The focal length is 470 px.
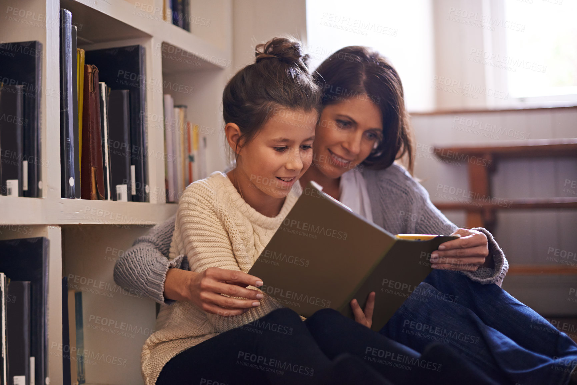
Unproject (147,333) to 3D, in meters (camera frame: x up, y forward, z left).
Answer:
(-0.38, 1.24, 0.37)

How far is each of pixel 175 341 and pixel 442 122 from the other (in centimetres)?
174

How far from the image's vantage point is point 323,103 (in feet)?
4.16

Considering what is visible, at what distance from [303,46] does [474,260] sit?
79 cm

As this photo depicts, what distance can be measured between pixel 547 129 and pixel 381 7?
0.95 m

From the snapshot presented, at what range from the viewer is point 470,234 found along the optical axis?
1.04 meters

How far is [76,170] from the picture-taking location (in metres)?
1.01

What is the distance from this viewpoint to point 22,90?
0.91m

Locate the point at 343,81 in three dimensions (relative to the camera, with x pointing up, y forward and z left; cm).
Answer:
(30, 127, -15)

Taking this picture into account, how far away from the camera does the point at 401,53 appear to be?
2209 mm

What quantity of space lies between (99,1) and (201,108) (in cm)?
52

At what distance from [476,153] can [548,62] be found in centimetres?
86

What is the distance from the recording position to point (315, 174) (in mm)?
1366

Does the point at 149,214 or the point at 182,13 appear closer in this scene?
the point at 149,214

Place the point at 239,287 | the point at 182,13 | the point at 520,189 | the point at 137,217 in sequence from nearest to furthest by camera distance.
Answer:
the point at 239,287
the point at 137,217
the point at 182,13
the point at 520,189

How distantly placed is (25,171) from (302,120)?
0.58m

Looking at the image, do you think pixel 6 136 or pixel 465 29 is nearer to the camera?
pixel 6 136

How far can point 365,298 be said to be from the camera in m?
0.95

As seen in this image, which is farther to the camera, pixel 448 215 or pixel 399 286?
pixel 448 215

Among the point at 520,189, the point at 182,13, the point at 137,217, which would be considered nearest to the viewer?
the point at 137,217

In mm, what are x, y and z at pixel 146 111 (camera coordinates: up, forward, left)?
(211, 1218, 372)

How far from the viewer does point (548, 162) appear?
209 cm

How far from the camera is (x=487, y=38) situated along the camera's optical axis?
2389 mm
